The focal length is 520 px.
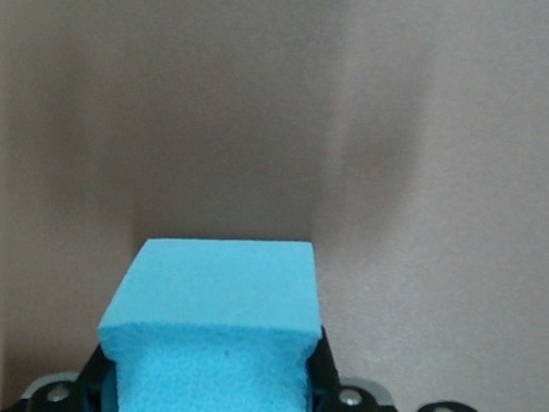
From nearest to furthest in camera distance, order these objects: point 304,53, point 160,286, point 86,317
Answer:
point 160,286 → point 304,53 → point 86,317

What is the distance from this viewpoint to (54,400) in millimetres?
114

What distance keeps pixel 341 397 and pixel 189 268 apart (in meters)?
0.062

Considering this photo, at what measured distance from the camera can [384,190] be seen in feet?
0.598

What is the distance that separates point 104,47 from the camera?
0.177 meters

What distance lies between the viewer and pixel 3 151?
0.187m

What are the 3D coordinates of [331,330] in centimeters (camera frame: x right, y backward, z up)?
(2.1, -19.5, -4.5)

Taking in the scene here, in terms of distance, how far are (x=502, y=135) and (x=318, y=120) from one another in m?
0.061

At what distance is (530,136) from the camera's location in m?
0.176

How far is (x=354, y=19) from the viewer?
170 millimetres

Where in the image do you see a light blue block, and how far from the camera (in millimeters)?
(213, 348), 130 millimeters

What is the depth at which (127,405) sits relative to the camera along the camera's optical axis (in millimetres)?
133

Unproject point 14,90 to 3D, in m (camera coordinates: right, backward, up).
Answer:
(-0.094, -0.182, 0.042)

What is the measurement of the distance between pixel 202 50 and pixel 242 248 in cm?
6.9

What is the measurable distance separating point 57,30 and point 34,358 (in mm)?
127

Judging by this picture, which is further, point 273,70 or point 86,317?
point 86,317

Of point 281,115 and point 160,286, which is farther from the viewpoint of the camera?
point 281,115

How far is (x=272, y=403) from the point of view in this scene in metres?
0.134
